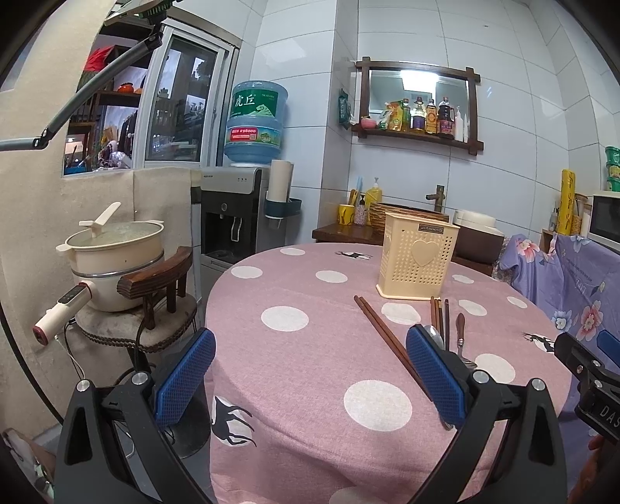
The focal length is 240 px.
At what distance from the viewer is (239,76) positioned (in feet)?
3.171

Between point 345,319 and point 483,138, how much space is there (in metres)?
1.348

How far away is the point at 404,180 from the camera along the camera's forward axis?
4.015 feet

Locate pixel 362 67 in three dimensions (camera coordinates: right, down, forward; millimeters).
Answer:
(324, -1193, 1084)

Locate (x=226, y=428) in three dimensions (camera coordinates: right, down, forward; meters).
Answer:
(-0.091, 0.184, 0.200)

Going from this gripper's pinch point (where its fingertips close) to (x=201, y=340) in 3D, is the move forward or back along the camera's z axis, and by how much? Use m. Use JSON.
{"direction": "back", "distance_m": 0.036}

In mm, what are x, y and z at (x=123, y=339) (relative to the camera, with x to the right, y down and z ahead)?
(-407, 172, 378)

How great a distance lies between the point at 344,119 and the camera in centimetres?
101.1

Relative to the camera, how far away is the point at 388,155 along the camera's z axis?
1227mm

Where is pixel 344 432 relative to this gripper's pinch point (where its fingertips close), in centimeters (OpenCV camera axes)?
(2.9, 11.2, 3.2)

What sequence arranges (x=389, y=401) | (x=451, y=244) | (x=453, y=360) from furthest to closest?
1. (x=451, y=244)
2. (x=389, y=401)
3. (x=453, y=360)

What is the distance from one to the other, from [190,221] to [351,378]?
100.6 centimetres

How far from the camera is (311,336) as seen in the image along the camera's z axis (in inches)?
11.85

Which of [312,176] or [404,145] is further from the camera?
[404,145]

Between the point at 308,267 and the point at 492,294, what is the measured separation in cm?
48.1

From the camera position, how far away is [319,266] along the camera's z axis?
1.872 ft

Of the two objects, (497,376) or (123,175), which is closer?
(497,376)

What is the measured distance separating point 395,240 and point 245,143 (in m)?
0.771

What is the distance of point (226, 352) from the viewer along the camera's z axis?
9.83 inches

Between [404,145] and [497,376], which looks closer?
[497,376]

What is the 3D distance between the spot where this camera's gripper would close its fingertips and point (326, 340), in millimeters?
180

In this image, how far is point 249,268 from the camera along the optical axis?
517 mm

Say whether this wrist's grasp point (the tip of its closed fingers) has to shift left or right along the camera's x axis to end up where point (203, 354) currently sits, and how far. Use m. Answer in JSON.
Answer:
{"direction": "left", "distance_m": 0.048}

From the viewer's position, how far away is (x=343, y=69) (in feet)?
3.177

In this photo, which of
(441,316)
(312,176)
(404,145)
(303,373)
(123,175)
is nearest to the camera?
(303,373)

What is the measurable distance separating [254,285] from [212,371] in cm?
21.7

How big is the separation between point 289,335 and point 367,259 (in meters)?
0.420
